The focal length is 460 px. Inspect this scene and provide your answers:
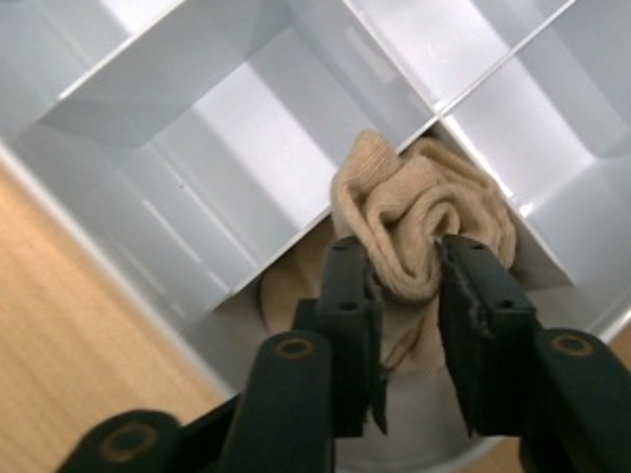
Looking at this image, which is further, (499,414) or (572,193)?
(572,193)

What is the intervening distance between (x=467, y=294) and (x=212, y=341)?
0.059 meters

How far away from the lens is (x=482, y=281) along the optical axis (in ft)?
0.249

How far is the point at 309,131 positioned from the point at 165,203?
0.056 meters

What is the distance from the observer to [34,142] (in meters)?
0.106

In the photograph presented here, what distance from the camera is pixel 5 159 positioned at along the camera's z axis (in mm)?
93

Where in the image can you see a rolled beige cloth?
(414, 214)

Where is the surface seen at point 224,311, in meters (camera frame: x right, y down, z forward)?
(-0.024, 0.020, 0.129)

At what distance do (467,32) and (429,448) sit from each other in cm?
14.6

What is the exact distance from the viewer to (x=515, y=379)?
0.069 metres

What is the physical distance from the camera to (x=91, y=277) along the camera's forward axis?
0.175 metres

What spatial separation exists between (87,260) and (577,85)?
0.195 metres

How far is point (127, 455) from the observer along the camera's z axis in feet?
0.179

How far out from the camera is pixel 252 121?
170 mm

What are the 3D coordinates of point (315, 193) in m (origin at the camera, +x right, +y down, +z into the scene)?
(0.001, -0.016, 0.171)

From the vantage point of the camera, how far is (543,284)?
0.132 metres

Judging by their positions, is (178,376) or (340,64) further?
(178,376)

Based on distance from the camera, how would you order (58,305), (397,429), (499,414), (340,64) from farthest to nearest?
(58,305) > (340,64) > (397,429) > (499,414)
